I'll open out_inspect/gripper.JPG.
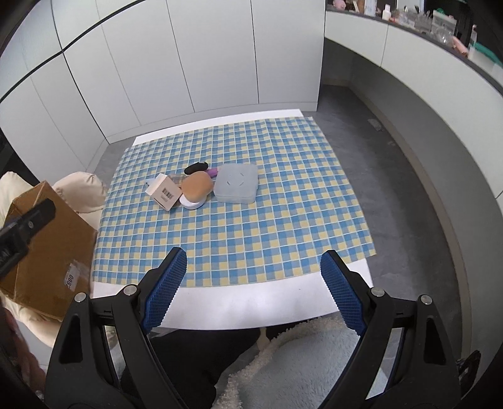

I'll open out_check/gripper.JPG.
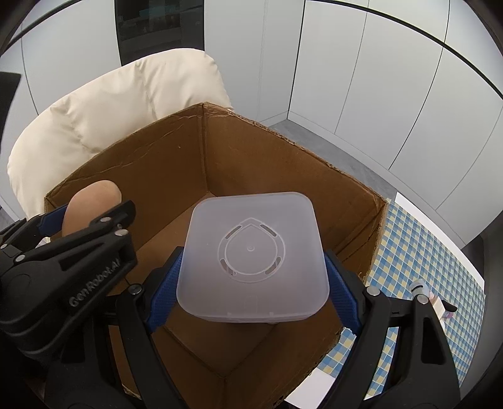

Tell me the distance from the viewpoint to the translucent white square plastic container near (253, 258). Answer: 0.103 m
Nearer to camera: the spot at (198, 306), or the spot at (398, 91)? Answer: The spot at (198, 306)
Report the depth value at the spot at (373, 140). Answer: 1.051 m
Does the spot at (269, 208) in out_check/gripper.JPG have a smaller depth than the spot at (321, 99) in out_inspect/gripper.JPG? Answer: Yes
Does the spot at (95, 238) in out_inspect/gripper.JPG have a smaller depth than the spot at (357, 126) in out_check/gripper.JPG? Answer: Yes
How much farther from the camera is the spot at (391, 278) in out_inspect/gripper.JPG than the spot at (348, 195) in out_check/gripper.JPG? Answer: 0.442 m
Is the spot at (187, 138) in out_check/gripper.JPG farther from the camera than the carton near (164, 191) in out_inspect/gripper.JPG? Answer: No
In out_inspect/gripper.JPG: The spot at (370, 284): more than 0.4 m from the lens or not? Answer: No
